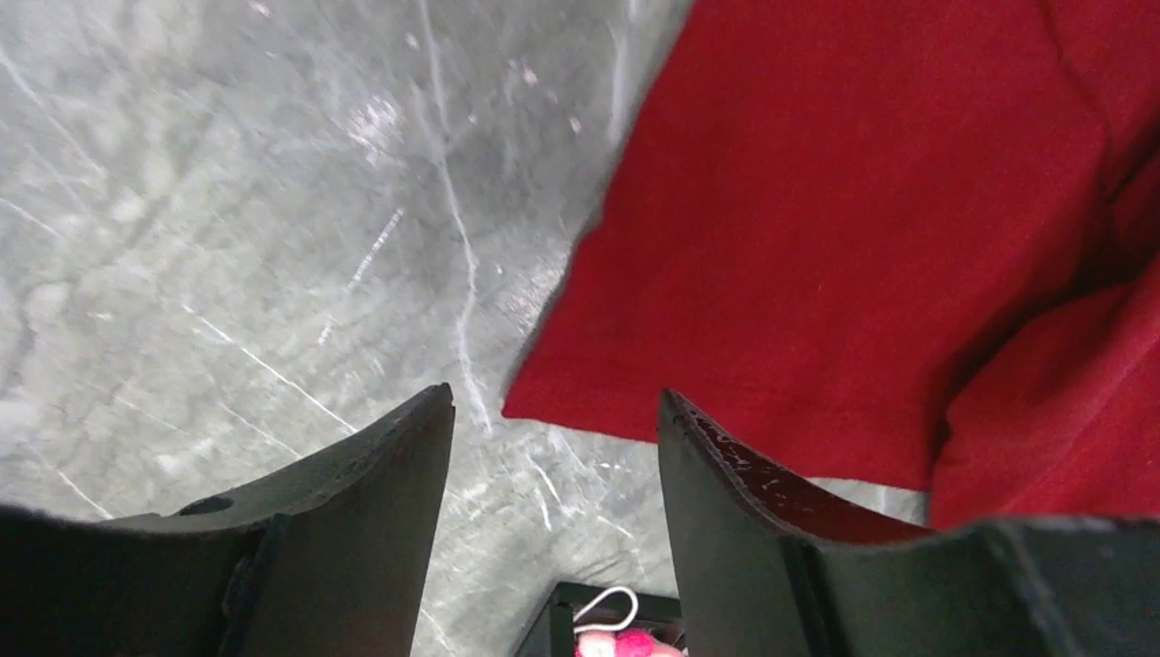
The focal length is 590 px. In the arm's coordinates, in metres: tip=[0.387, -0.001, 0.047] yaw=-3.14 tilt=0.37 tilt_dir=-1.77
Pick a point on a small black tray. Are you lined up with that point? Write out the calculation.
Small black tray: pixel (572, 602)
Spot straight below the gripper: (550, 330)
Error right in the picture ≈ 0.007 m
Error up in the picture ≈ -0.133 m
Picture right, in the arm's axes = (cos(yaw), sin(yaw)) = (cos(-3.14), sin(-3.14)) = (-1.000, -0.002)
Picture up, in the arm's axes = (-sin(yaw), cos(yaw)) = (0.002, -1.000)
Move = error right × picture right + error up × picture up = 0.007 × (-1.000, -0.002) + (-0.133) × (0.002, -1.000) = (-0.007, 0.133) m
New position = tip + move = (0.387, -0.001) + (-0.007, 0.133) = (0.380, 0.132) m
Distance to move = √((-0.007)² + 0.133²) = 0.133 m
Lined up (within 0.02 m)? 0.133 ≥ 0.02, so no
